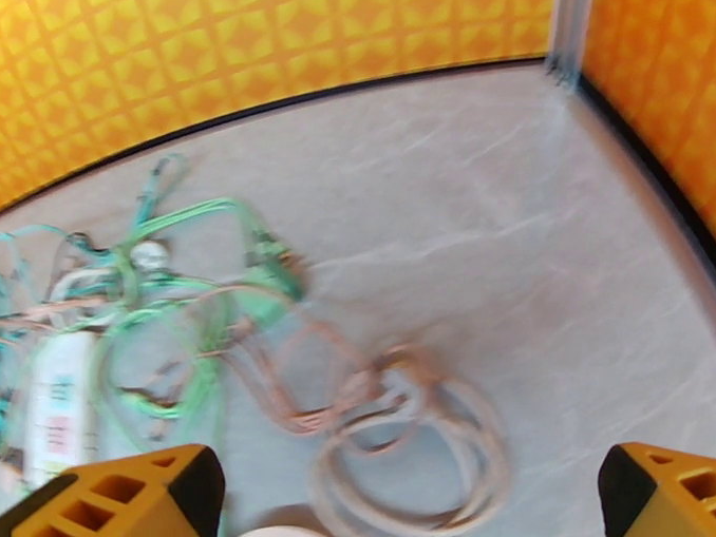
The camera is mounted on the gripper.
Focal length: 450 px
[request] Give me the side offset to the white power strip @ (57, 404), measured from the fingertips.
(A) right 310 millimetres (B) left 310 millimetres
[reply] B
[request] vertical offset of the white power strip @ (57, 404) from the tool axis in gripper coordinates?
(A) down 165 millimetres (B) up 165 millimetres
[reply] A
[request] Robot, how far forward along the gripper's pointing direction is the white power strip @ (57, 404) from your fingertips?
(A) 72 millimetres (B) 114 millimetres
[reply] B
